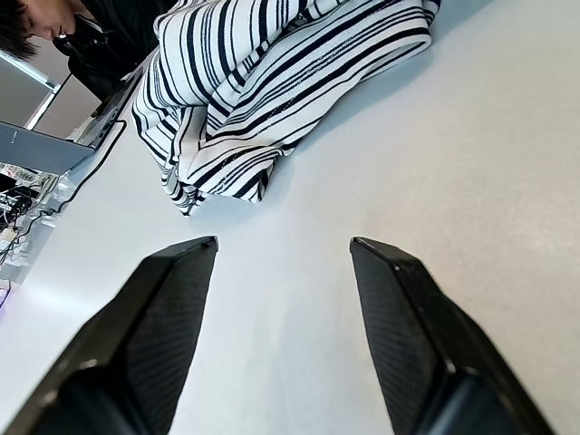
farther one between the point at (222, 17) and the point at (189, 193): the point at (189, 193)
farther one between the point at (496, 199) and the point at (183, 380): the point at (496, 199)
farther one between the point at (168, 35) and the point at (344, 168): the point at (168, 35)
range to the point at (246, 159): 19 cm
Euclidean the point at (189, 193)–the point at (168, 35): 11 cm
